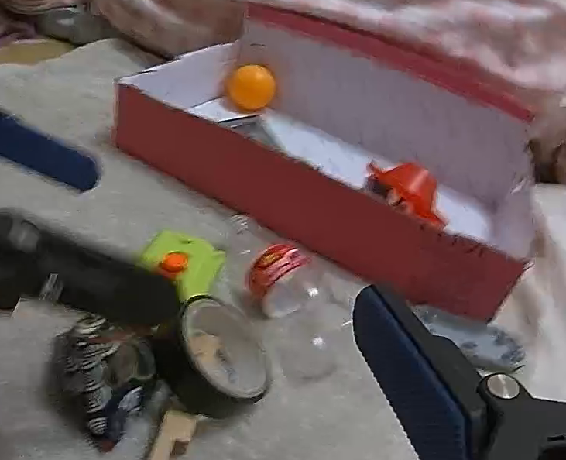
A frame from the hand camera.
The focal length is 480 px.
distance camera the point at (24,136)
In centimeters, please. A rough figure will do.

18

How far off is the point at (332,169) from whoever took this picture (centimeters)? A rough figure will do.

36

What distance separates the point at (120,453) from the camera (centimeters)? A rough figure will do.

15

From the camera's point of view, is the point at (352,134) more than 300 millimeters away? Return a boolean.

True

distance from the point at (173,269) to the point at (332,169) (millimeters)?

183

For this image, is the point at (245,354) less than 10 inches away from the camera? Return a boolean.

True

